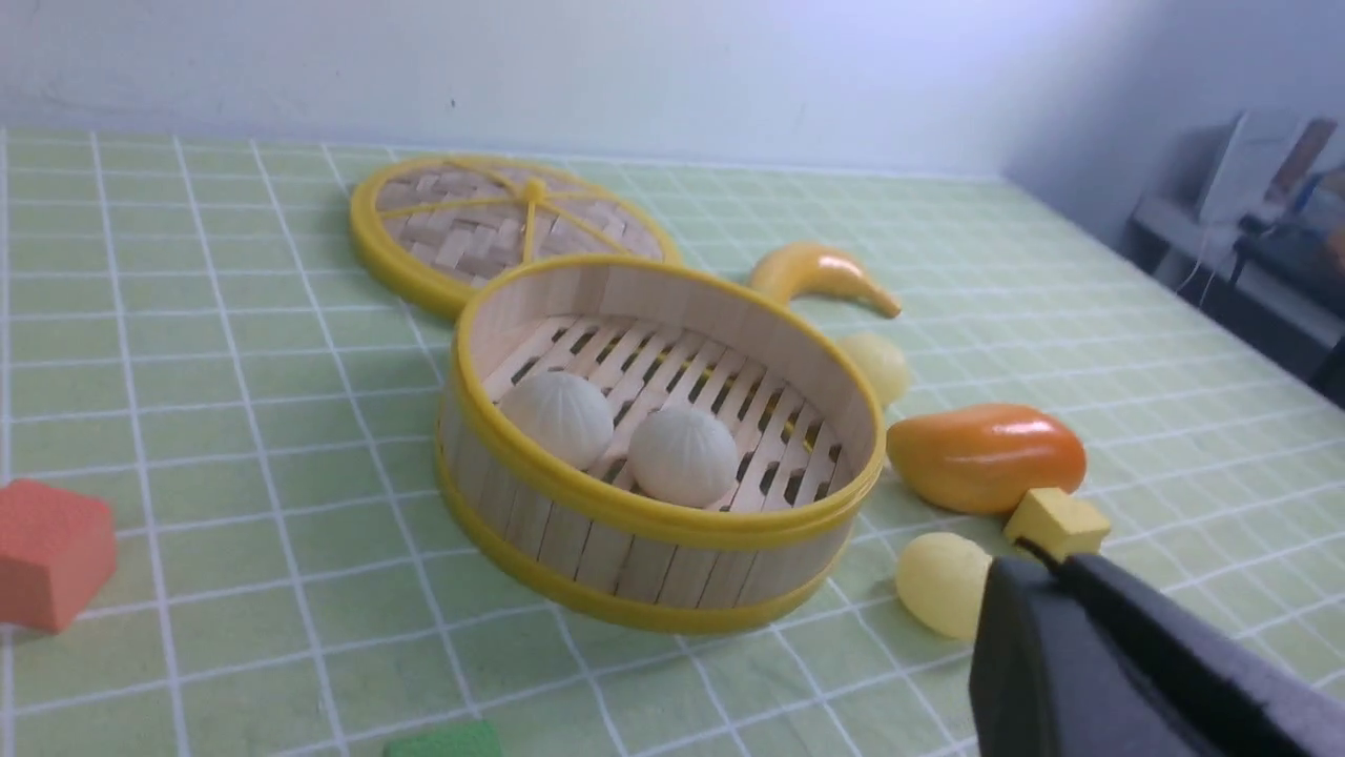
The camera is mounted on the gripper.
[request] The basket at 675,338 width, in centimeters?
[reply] 19.5
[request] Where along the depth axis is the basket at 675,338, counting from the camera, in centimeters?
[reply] 55.3
